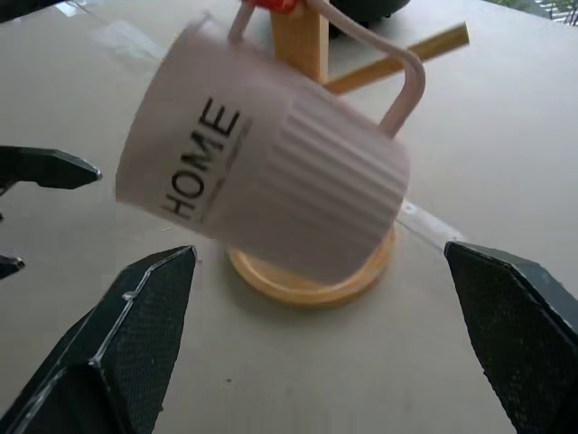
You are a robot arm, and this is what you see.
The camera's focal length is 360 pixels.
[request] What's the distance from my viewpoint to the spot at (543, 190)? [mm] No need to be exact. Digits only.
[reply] 262
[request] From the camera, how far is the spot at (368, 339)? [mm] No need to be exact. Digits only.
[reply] 209
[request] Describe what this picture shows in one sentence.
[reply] A pale mug with the word HOME on it hangs tilted from a wooden stand with a round base, with dark gripper fingers at the edges of the view.
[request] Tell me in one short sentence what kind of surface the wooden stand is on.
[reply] It is on a plain, light grey surface.
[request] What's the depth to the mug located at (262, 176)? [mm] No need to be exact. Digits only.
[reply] 125
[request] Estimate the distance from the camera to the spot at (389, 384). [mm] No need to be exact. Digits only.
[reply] 192
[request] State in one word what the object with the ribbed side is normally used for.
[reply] Drinking
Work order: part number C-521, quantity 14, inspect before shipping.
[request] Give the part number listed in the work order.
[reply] C-521
